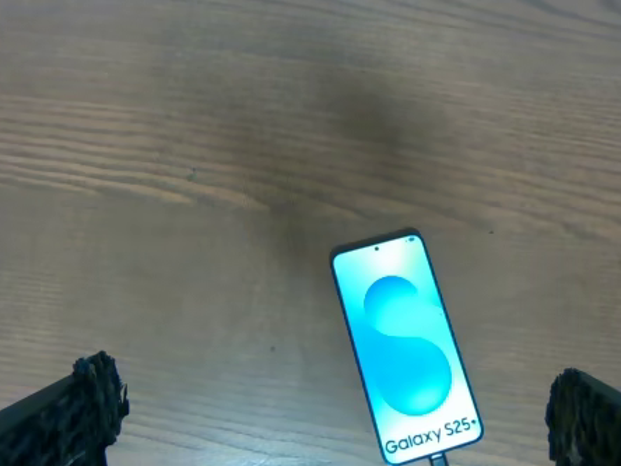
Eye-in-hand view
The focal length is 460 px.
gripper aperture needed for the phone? Approx. 7.3 centimeters
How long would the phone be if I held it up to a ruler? Approx. 16.2 centimeters
